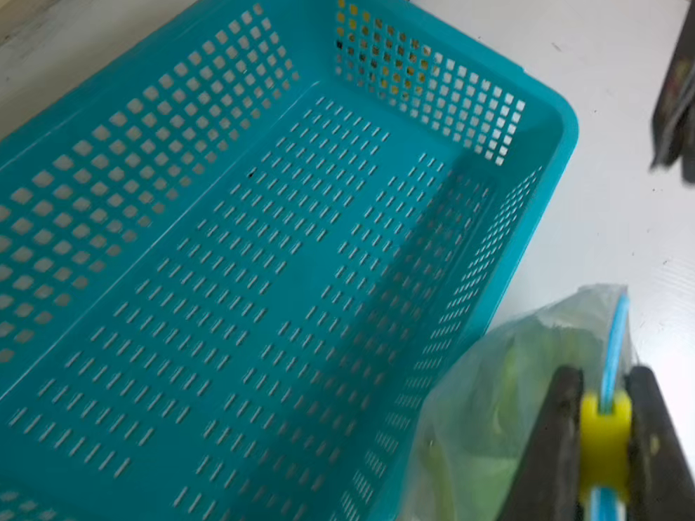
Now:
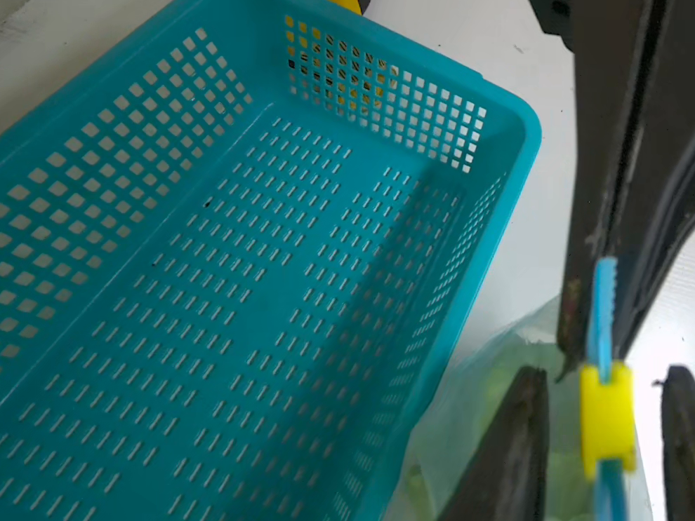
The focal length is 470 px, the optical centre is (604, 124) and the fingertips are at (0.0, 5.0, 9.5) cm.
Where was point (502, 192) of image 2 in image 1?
[537, 184]
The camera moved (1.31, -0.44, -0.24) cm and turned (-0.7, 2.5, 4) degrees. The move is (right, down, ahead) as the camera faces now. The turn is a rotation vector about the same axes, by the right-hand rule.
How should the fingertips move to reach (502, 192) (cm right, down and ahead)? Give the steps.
Same point in image 1: (537, 184)
Lens distortion: small
Without the rotation = (537, 184) rotated by (0.7, -2.5, -4) degrees = (520, 184)
Parallax in x = 520 - 502 = 18 px
Pixels from centre = 520 - 604 = -84 px
Depth = (focal length * move right - pixels from centre * move ahead) / parallax = (470 * 1.31 - (-84) * (-0.24)) / 18 = (615.7 - 20.16) / 18 = 595.54 / 18 = 33.1 cm
Right of the camera: about -7.2 cm
Down from the camera: about 4.5 cm
From the fingertips = (right, down, depth) - fingertips = (-7.2, 4.5, 33.1) - (0.0, 5.0, 9.5) = (-7.2, -0.5, 23.6) cm
Between the fingers? no
